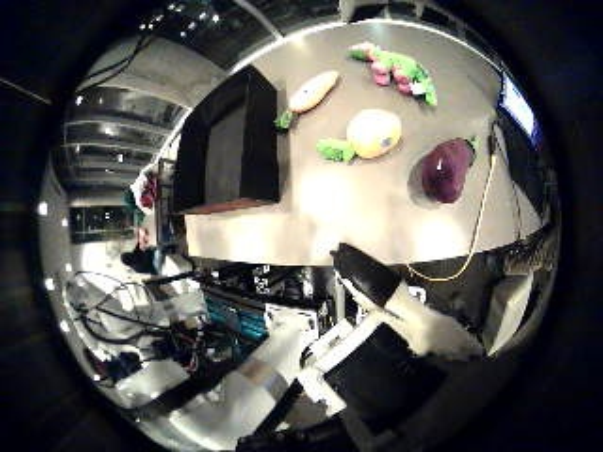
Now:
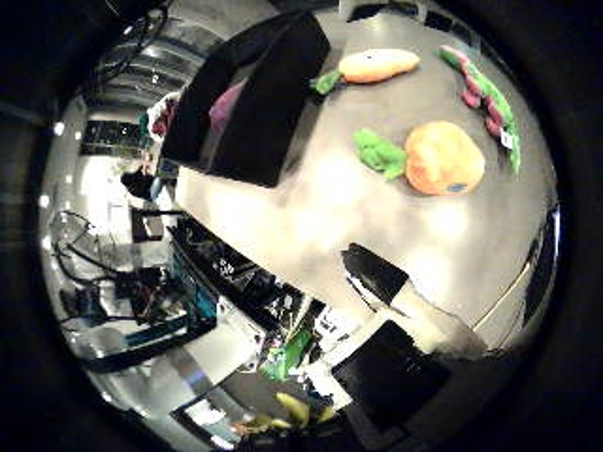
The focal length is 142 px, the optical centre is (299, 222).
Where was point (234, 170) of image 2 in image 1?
[252, 194]
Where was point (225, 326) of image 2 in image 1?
[278, 329]
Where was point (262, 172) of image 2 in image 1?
[268, 191]
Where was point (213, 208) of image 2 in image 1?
[232, 240]
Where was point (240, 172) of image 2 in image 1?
[255, 195]
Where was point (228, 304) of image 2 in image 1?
[275, 306]
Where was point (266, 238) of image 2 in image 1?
[286, 240]
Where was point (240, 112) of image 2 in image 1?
[245, 155]
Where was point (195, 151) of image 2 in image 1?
[199, 203]
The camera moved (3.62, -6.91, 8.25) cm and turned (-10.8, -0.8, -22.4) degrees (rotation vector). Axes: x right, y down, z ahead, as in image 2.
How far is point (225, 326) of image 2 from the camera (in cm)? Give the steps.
In image 1: (278, 329)
Lens distortion: too large to triangulate
Estimated depth ≈ 25.3 cm
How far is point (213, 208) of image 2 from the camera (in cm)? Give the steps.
In image 1: (232, 240)
Lens distortion: too large to triangulate
Estimated depth ≈ 37.0 cm
